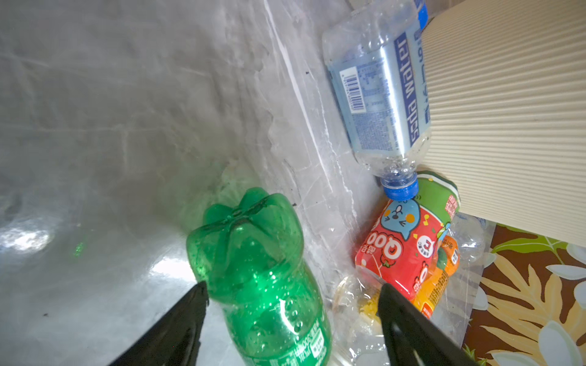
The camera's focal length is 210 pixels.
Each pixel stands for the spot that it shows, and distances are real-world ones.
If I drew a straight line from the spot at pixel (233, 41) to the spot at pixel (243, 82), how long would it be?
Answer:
2.3 centimetres.
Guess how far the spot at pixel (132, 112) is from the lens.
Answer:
10.8 centimetres.
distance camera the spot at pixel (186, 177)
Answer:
12.6 centimetres.
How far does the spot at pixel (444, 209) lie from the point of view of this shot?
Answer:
20.3 centimetres.
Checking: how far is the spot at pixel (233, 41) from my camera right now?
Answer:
13.1 centimetres.
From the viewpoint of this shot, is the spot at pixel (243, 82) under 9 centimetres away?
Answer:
No.
